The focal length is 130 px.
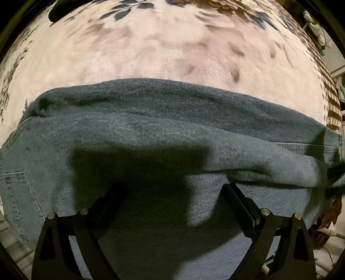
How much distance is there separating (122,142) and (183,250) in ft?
0.437

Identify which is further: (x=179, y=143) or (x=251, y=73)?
(x=251, y=73)

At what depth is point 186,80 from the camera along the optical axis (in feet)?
0.469

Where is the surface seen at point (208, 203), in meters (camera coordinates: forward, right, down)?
(0.121, 0.034, 0.057)

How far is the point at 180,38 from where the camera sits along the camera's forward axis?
0.139m

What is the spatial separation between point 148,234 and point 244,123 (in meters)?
0.156

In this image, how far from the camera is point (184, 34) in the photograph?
139mm

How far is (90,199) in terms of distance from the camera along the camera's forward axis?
0.113 meters

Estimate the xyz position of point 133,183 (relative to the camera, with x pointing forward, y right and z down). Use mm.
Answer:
(120, -39, 35)

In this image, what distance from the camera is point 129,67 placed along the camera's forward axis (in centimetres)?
13.9

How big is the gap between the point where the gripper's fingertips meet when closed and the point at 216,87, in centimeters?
12.0

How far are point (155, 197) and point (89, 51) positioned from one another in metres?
0.225

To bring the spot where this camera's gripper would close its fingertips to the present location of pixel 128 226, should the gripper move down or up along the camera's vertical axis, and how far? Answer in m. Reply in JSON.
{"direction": "down", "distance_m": 0.049}

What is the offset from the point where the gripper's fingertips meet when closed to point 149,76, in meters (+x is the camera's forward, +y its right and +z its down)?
(0.010, -0.030, -0.119)

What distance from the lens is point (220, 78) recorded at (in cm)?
14.6

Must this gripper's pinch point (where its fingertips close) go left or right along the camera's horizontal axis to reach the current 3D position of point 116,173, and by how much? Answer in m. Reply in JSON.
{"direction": "left", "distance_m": 0.054}

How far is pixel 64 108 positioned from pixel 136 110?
3.82 inches

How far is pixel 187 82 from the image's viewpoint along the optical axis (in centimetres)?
14.3

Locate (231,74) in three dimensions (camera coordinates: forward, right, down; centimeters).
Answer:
(14.7, 7.7, -9.6)

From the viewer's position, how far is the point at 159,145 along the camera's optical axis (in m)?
0.106

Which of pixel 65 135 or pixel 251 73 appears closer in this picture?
pixel 65 135

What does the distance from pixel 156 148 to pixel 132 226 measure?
0.284 ft

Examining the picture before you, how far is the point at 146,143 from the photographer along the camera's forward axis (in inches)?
4.12

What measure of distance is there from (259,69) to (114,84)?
20.4 centimetres
